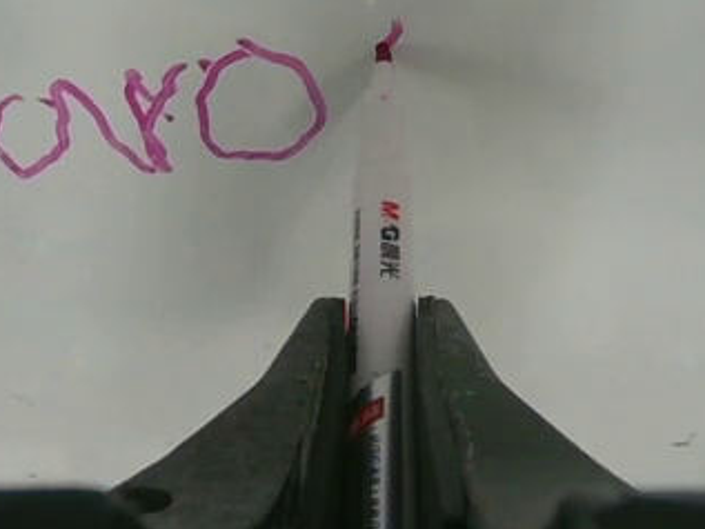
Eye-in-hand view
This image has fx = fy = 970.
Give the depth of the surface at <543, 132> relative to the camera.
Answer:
19.4 cm
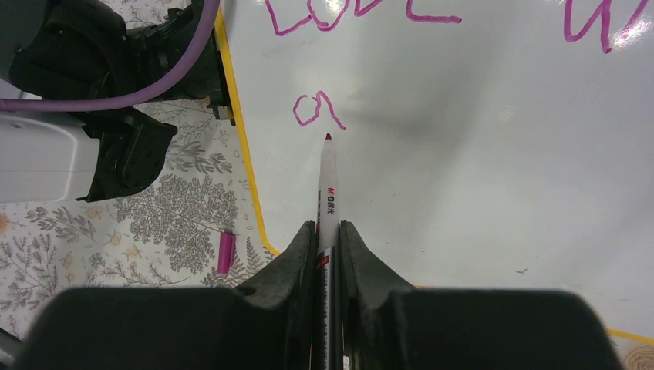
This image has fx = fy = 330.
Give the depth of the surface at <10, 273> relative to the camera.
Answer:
40.1 cm
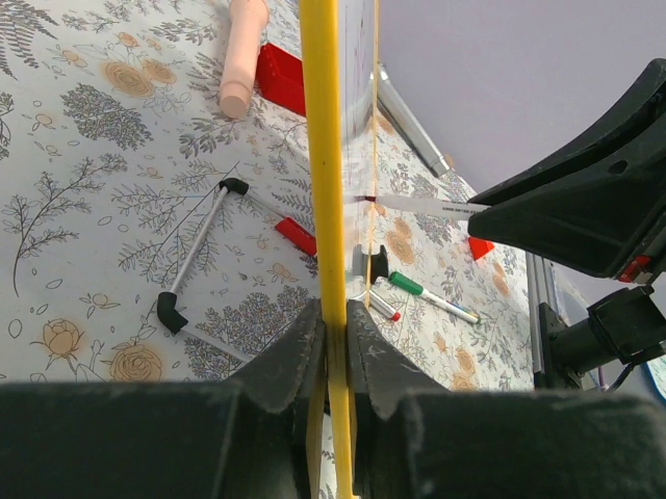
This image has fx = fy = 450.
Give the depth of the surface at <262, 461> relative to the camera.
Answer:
4.4 cm
